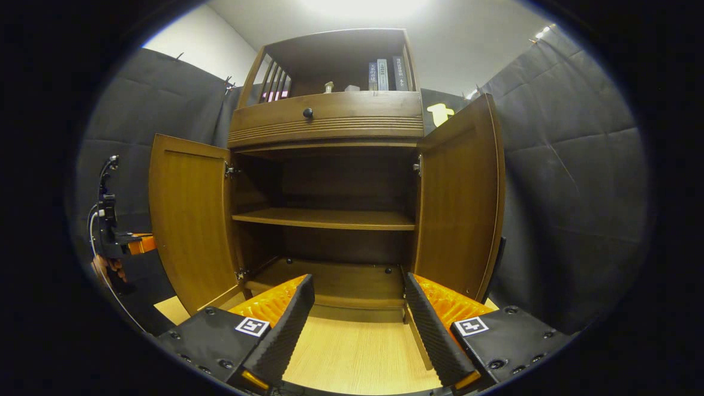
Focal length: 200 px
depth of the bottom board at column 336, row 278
638 millimeters
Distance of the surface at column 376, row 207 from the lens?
748 millimeters
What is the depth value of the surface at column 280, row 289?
117 millimeters
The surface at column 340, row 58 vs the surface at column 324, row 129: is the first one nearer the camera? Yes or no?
No
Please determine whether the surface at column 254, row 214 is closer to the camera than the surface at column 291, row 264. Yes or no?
Yes
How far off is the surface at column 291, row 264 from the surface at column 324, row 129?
598 millimeters
